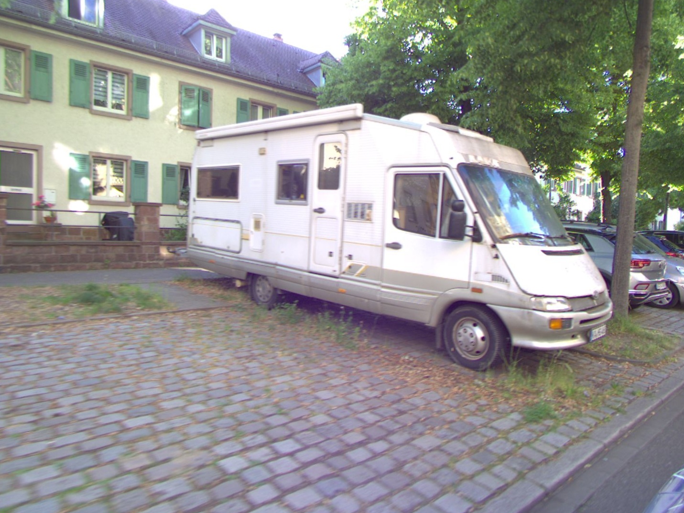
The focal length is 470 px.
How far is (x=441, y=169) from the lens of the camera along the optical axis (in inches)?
207

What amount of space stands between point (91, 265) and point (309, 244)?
6.71 metres

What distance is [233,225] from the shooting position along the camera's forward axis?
7899 millimetres

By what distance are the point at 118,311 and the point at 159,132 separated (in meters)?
10.9

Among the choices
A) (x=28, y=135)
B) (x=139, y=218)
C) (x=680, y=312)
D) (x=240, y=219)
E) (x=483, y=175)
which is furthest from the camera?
(x=28, y=135)

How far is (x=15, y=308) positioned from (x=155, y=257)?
5957 mm

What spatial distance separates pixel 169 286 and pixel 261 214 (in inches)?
103

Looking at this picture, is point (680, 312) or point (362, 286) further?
point (680, 312)

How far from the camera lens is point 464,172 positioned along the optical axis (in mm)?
5145

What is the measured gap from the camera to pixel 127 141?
49.0 feet

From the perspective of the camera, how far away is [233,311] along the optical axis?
7.16 meters

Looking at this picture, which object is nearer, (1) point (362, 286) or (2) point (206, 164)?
(1) point (362, 286)

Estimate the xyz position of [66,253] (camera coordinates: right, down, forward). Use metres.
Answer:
(-6.23, -0.05, 10.30)

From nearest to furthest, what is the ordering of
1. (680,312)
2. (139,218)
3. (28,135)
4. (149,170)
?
(680,312) < (139,218) < (28,135) < (149,170)

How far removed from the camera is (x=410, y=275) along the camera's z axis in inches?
215

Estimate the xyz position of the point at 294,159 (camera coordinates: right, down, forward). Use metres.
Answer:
(-0.67, -1.33, 6.71)

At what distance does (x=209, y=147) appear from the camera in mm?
8347

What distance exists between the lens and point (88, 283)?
756 centimetres

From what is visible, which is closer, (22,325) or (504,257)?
(504,257)

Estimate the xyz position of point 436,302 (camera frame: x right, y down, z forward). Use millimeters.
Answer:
(1037, 485, 5347)

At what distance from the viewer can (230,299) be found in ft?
25.6

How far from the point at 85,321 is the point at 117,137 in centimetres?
1065

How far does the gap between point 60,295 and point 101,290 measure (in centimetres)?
62
